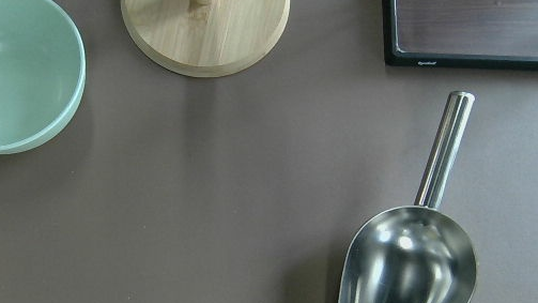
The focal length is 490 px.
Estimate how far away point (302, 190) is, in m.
0.42
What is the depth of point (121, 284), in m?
0.40
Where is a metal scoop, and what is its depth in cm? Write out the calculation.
Location: (406, 300)
Edge pixels: (358, 232), (474, 253)
Apparent size = sqrt((474 - 358)**2 + (253 - 232)**2) = 118 px
Actual size ~ 8.6 cm
Distance from the camera = focal length * actual size / apparent size = 490 * 8.6 / 118 = 35.7 cm
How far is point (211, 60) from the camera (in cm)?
42.4
